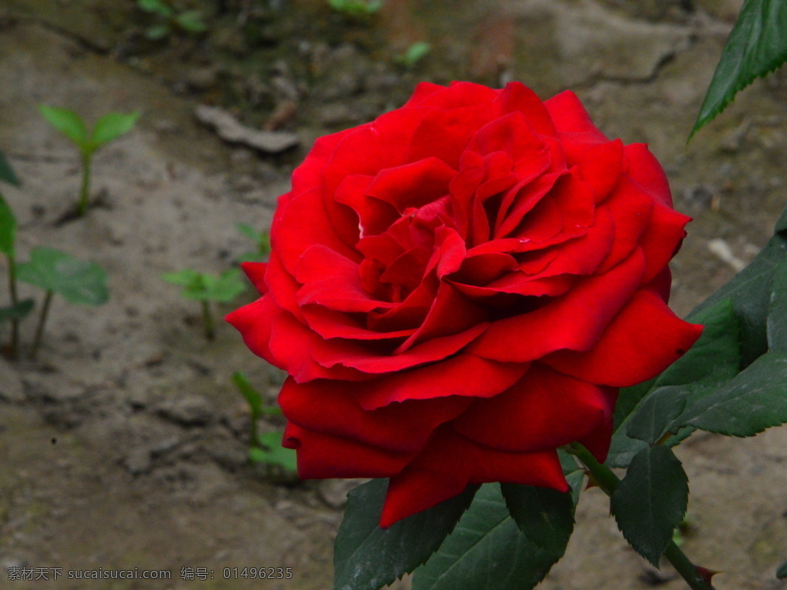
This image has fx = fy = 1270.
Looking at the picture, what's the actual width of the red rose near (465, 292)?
10.6 centimetres

